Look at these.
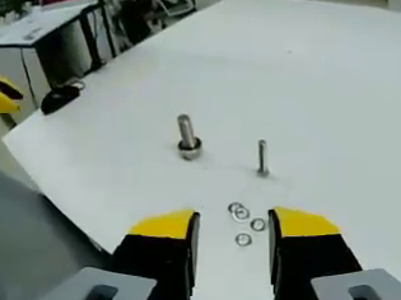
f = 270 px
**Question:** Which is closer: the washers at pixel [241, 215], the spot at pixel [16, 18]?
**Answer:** the washers at pixel [241, 215]

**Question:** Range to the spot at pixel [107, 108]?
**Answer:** about 0.546 m

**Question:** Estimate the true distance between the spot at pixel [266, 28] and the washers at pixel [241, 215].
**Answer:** about 0.657 m

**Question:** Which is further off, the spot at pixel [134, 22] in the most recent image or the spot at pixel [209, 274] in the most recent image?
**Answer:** the spot at pixel [134, 22] in the most recent image

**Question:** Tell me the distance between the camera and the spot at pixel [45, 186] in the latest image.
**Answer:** about 0.398 m

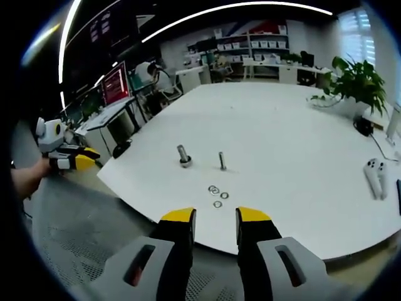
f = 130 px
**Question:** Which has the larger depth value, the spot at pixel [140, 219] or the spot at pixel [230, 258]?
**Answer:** the spot at pixel [140, 219]

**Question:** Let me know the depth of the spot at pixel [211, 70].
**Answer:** about 3.814 m

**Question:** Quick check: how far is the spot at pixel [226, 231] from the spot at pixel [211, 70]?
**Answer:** about 4.541 m

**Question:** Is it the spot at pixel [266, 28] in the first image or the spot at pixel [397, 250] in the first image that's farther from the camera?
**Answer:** the spot at pixel [266, 28] in the first image

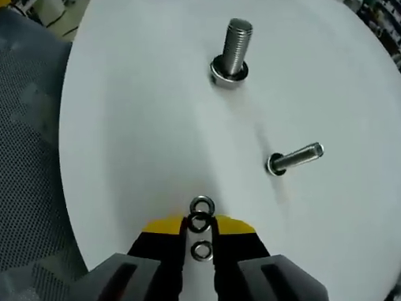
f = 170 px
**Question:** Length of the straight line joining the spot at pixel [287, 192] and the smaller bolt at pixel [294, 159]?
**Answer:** about 0.045 m

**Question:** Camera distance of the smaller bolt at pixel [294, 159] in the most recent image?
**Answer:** about 0.101 m

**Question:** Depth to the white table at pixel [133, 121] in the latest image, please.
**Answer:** about 0.141 m

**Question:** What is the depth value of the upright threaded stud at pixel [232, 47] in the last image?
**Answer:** about 0.110 m

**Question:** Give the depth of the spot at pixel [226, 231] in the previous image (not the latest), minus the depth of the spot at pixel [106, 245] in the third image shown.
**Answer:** 0.111 m

